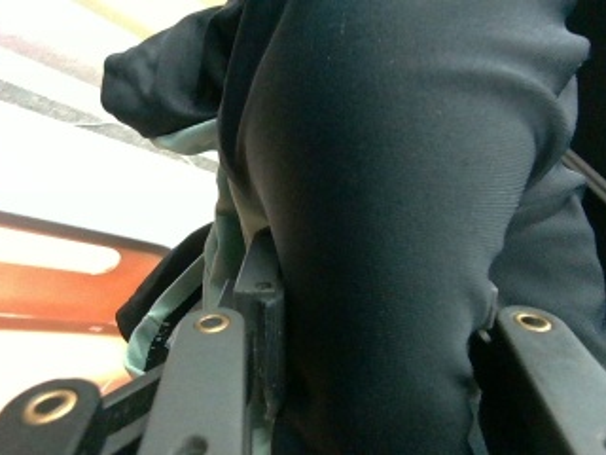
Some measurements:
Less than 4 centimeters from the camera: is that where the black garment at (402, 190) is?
no
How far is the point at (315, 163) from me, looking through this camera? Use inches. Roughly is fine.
approx. 3 inches
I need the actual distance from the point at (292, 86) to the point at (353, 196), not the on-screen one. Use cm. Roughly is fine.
approx. 2 centimeters
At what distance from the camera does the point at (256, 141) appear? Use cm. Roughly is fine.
approx. 8 centimeters
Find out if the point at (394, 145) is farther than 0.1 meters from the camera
no
